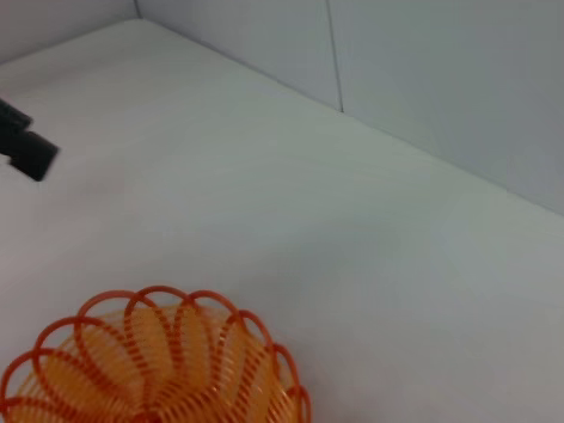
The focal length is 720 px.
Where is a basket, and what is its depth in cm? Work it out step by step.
Location: (201, 360)
Edge pixels: (24, 354), (288, 354)
Size in pixels = 288 - 24 = 264 px
Real size ~ 13.2 cm
Depth = focal length * real size / size in pixels = 720 * 13.2 / 264 = 36.0 cm
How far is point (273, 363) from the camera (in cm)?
34.6
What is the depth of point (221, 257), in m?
0.482
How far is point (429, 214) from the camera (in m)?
0.497
